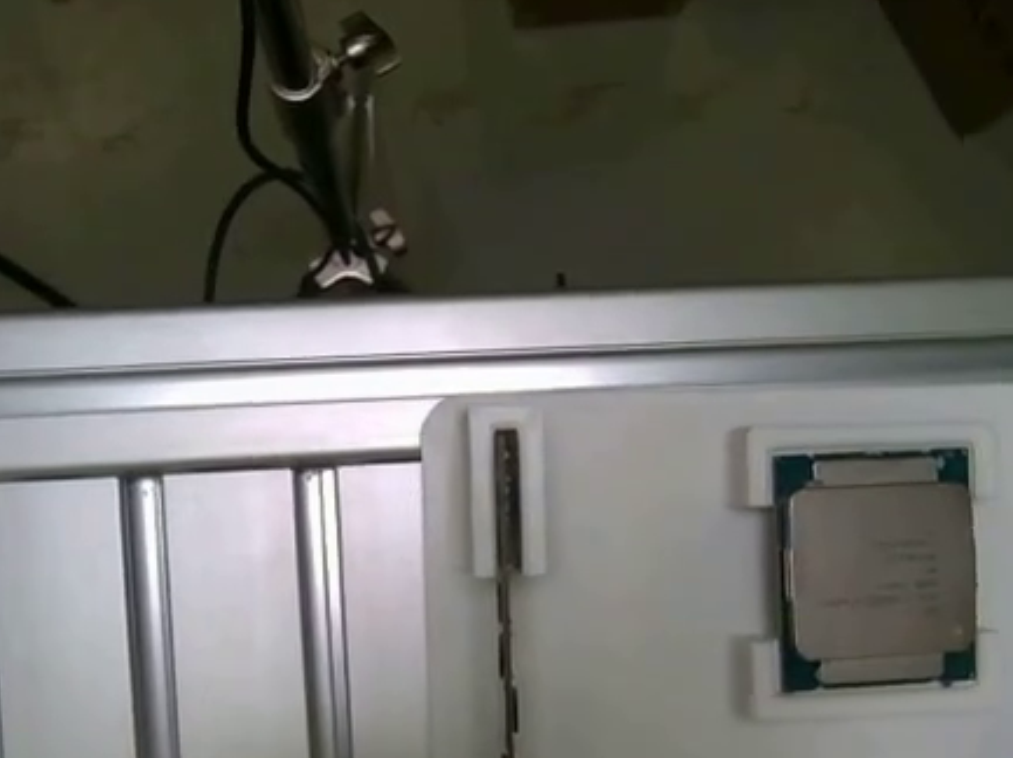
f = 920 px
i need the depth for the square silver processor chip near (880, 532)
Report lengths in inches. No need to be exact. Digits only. 8
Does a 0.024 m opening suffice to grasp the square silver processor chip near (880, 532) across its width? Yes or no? no
